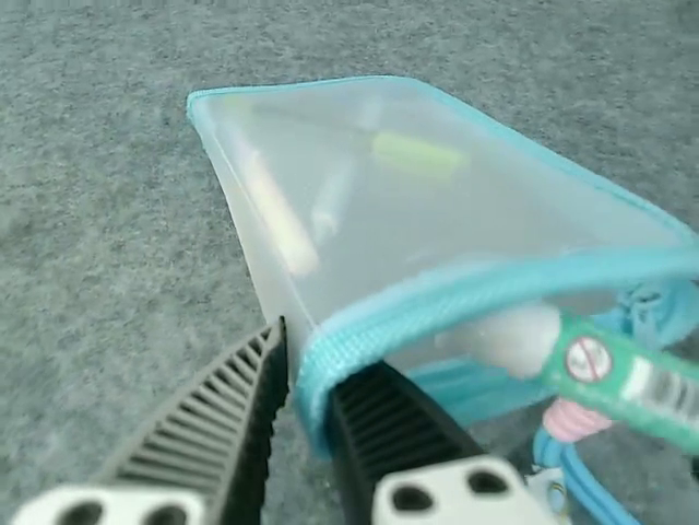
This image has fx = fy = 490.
Question: From where this photo was taken, how far away is the spot at pixel (500, 86)? Answer in centimeters. Just the number.
Answer: 26.9

Question: Along the viewing direction, how far away is the spot at pixel (117, 501)? Answer in centimeters. Just the number.
Answer: 7.0

Question: Could you estimate how far the spot at pixel (511, 168) is from the camera? Answer in centimeters. Just the number.
Answer: 22.7

Question: Work out how far the spot at pixel (466, 226) is from the camera's viewpoint. Answer in centimeters. Just the number.
Answer: 20.3

Question: Say how far the spot at pixel (250, 135) is from the spot at pixel (466, 226). Answer in centimeters. Just the number.
Answer: 11.1

Question: Give the depth of the spot at pixel (307, 143) relative to the camera. Answer in centimeters. Just the number.
Answer: 23.4

Question: Is the spot at pixel (490, 475) out past 18 cm from the camera? True or false?
Answer: false

